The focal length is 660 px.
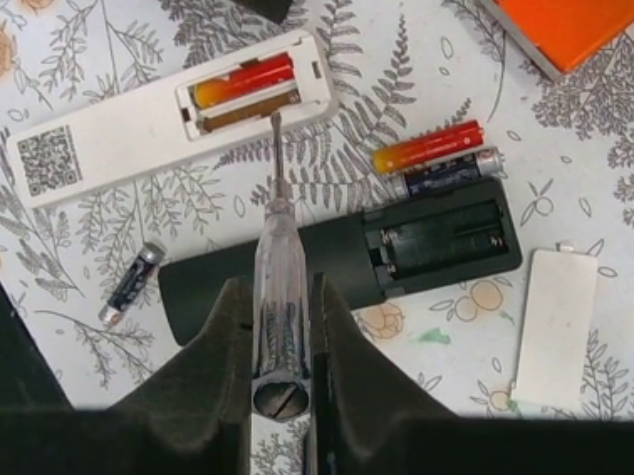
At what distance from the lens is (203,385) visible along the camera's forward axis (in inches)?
3.43

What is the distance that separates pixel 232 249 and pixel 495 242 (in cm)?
10.7

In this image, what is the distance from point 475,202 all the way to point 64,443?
0.758 ft

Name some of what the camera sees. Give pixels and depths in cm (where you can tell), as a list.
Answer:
- white battery cover [556,326]: 25.8 cm
- black remote [344,259]: 26.6 cm
- white remote [118,138]: 27.5 cm
- small dark battery [131,281]: 29.5 cm
- clear-handled screwdriver [277,242]

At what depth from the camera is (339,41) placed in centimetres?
27.0

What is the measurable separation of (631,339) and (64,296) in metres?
0.25

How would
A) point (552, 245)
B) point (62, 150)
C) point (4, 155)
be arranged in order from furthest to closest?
point (4, 155) → point (62, 150) → point (552, 245)

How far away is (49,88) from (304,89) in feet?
0.44

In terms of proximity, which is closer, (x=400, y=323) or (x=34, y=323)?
(x=400, y=323)

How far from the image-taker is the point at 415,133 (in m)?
0.27

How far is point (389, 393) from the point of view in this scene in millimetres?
86

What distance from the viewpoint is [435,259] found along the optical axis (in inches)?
10.39

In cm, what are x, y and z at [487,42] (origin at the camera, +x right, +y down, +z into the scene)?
(6.6, -7.6, 25.6)

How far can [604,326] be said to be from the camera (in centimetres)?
25.6

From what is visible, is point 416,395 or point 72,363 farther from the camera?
point 72,363

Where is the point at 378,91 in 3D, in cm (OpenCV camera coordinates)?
(2.5, -6.0, 26.8)

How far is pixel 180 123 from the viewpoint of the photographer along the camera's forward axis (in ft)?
0.88

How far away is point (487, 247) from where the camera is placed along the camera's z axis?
25.8 centimetres
